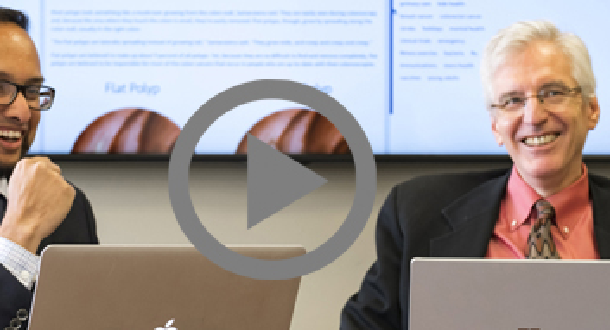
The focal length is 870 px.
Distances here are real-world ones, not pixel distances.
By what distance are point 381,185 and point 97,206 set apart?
85cm

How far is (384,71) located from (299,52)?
9.9 inches

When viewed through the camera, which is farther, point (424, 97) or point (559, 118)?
point (424, 97)

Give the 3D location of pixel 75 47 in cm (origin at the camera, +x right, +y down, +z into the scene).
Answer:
(-67, -34, 252)

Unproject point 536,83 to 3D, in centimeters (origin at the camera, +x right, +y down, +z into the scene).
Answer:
(52, -18, 201)

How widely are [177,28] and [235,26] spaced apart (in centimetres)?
17

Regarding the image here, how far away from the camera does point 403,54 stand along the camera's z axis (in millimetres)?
2556

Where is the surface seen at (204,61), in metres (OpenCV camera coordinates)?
(-0.29, -0.30, 2.54)

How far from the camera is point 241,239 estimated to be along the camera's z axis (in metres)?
2.58

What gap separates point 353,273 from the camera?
8.50 ft

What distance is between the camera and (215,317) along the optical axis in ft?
3.54

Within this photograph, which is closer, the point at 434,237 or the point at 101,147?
the point at 434,237

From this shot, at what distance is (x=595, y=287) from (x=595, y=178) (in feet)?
3.05

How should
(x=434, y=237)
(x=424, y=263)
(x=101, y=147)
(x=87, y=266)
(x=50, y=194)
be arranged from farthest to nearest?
1. (x=101, y=147)
2. (x=434, y=237)
3. (x=50, y=194)
4. (x=424, y=263)
5. (x=87, y=266)

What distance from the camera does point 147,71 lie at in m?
2.53

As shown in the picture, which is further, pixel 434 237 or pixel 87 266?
pixel 434 237

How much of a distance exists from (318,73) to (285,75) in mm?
96

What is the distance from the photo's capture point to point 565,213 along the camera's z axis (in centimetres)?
201

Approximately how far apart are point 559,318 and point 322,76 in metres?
1.46

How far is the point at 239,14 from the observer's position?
2.55m

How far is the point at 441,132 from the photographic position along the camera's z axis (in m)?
2.55

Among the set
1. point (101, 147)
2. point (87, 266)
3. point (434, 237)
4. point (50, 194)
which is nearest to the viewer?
point (87, 266)

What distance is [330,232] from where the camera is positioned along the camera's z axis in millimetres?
2581
